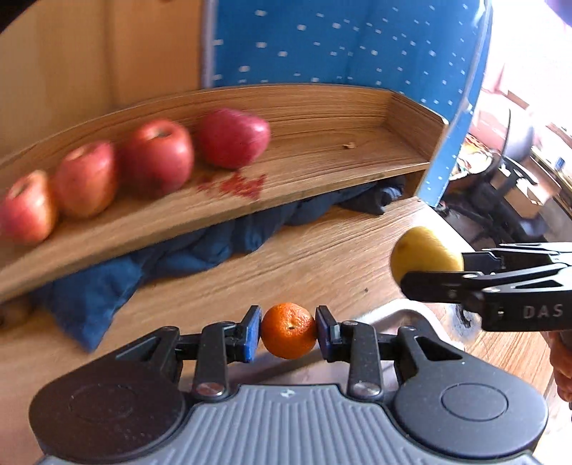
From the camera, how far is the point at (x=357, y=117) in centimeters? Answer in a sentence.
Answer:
I'd estimate 34.8 centimetres.
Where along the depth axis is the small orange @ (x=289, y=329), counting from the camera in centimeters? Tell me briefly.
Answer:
Around 13.5 centimetres.
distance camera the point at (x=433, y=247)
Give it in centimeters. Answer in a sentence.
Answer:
That's 15.7 centimetres.
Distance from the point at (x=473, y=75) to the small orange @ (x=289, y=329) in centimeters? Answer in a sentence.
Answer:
My estimate is 50.5 centimetres.
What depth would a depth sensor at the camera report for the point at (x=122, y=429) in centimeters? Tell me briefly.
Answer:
3.8 centimetres from the camera.
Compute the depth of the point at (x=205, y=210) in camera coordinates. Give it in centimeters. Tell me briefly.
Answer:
Roughly 21.5 centimetres.
